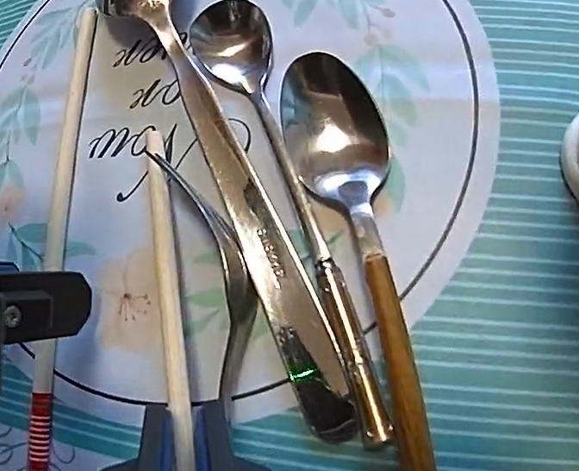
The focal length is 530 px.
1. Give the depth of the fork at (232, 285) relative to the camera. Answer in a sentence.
The camera is separated from the fork at (232, 285) by 5.7 in.
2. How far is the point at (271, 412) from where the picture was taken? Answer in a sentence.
The depth of the point at (271, 412) is 5.3 in.
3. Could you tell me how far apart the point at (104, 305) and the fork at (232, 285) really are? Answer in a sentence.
The point at (104, 305) and the fork at (232, 285) sit about 1.7 in from each other.
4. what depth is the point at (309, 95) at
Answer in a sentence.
From where the picture was taken, the point at (309, 95) is about 5.6 in away.
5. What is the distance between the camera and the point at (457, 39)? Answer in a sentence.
Relative to the camera, the point at (457, 39) sits at a depth of 5.9 in.
